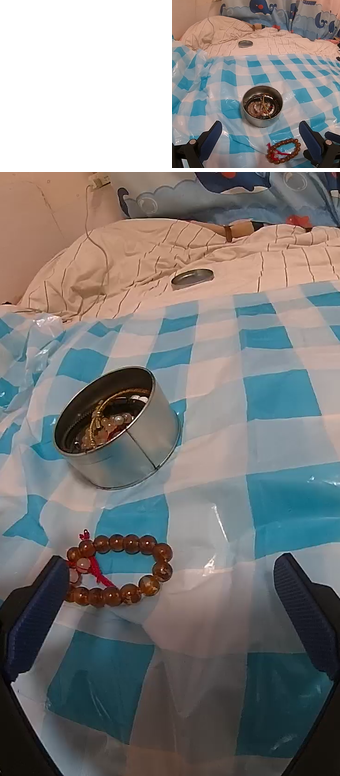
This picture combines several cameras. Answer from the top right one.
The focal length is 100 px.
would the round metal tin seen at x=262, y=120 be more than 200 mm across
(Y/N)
N
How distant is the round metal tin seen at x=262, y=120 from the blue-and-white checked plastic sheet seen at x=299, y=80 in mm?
The blue-and-white checked plastic sheet seen at x=299, y=80 and the round metal tin seen at x=262, y=120 sit about 230 mm from each other.
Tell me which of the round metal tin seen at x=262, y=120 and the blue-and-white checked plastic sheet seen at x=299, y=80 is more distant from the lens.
Between the blue-and-white checked plastic sheet seen at x=299, y=80 and the round metal tin seen at x=262, y=120, the one that lies farther from the camera is the blue-and-white checked plastic sheet.
